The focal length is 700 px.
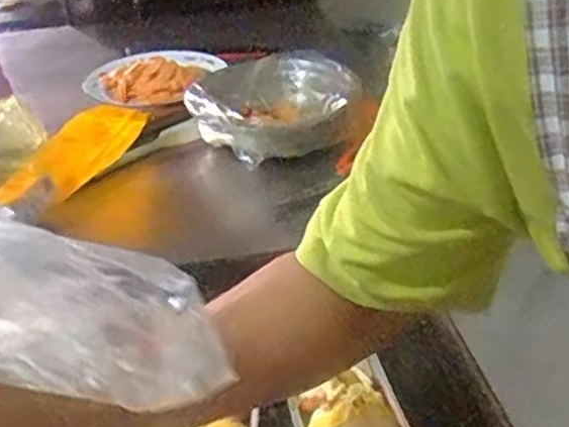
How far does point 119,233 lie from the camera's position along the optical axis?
80.1 cm

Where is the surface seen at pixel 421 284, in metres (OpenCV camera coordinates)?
(0.073, 0.037, 0.371)

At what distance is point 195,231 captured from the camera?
837 millimetres

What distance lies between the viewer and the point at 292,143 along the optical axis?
2.699 ft

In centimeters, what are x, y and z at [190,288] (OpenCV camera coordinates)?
(-2.6, 2.0, 19.3)

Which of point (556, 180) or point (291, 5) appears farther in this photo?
point (291, 5)

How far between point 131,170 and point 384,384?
47.4 centimetres

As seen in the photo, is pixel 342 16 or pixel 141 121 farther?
pixel 342 16

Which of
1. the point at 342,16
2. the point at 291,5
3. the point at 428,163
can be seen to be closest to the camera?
the point at 428,163

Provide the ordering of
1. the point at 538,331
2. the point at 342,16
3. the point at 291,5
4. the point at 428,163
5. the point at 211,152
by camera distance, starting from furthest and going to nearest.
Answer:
1. the point at 291,5
2. the point at 342,16
3. the point at 211,152
4. the point at 538,331
5. the point at 428,163

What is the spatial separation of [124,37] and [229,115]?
669 millimetres

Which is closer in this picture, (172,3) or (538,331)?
(538,331)

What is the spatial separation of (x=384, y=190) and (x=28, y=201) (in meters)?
0.49

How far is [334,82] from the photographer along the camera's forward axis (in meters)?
0.92

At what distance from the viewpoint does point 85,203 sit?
790mm

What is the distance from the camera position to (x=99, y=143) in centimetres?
79.2

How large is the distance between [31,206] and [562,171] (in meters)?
0.59

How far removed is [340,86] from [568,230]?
24.43 inches

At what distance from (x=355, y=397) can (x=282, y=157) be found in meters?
0.39

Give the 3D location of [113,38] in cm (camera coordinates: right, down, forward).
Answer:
(-33.9, -34.7, 137.0)

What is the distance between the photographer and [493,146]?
298 millimetres

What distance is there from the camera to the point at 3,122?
80.8 centimetres

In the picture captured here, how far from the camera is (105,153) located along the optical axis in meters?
0.81
